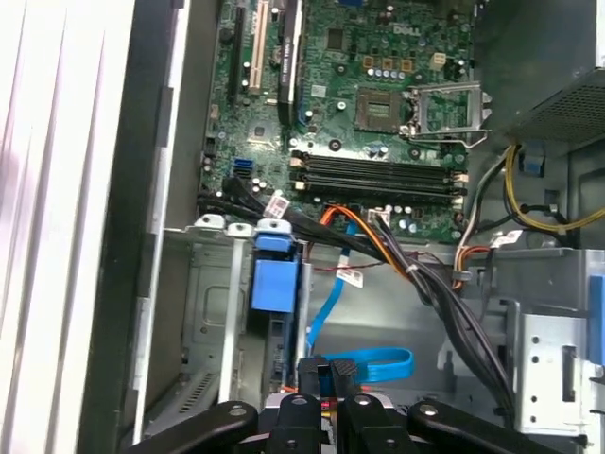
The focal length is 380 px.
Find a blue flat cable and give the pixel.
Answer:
[378, 359]

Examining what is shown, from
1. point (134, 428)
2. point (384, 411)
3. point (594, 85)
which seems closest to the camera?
point (384, 411)

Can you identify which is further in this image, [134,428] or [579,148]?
[579,148]

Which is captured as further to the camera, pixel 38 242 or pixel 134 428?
pixel 38 242

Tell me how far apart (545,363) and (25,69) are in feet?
1.617

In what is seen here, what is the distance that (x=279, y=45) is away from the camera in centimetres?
35.3

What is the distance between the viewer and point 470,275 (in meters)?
0.309

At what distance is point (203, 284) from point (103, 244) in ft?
0.571

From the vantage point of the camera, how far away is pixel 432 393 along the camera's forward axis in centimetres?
34.6

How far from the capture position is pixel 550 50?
0.254 meters

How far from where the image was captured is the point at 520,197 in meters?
0.360

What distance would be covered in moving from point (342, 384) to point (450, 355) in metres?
0.196

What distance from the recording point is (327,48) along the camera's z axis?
1.173 ft

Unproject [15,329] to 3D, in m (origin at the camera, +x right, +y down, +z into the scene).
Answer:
(-0.263, 0.089, 0.341)

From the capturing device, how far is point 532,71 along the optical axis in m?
0.273

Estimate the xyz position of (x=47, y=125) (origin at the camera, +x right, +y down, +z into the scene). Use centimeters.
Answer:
(-24.7, -10.5, 36.1)

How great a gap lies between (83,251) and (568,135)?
0.444 metres

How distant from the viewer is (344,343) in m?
0.351
